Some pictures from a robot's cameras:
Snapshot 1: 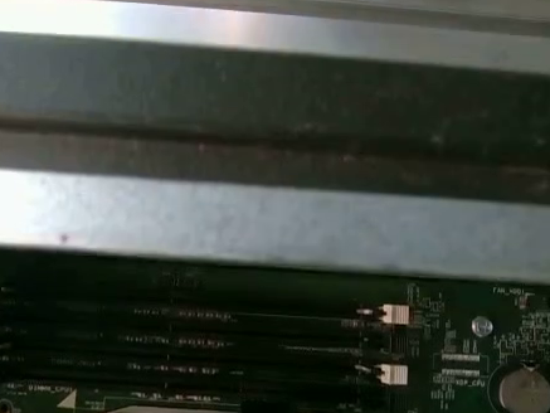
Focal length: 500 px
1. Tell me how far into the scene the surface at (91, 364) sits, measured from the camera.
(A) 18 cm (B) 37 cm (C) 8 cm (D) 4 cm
A
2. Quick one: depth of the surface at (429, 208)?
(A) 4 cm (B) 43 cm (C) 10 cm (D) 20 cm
A
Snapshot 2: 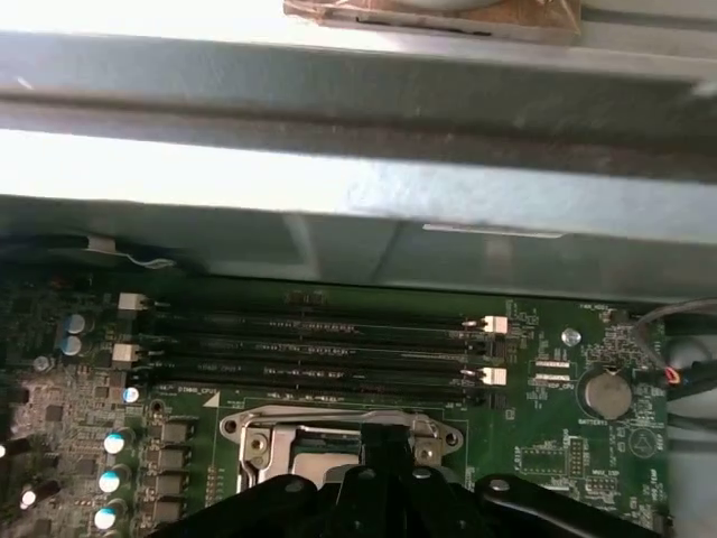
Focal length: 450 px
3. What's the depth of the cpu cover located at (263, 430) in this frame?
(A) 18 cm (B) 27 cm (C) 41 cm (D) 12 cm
A
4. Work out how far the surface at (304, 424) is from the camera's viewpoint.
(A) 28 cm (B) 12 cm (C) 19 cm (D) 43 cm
C
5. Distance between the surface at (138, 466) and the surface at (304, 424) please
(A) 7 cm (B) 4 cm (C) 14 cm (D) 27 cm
A
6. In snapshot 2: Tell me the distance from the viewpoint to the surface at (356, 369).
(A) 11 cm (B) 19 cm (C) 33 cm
B
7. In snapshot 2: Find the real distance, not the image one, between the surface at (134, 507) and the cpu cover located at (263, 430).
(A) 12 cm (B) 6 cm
B
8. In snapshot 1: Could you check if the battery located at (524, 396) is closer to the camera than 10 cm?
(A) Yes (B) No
B
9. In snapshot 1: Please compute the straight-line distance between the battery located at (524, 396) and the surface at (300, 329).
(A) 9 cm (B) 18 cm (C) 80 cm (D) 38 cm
A
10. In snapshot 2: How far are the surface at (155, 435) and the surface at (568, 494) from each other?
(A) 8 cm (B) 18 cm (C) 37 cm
B
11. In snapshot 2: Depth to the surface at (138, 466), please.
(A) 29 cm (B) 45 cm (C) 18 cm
C
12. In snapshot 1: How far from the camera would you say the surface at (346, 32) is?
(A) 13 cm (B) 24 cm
B
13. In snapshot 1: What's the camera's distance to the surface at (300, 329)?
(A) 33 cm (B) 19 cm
B
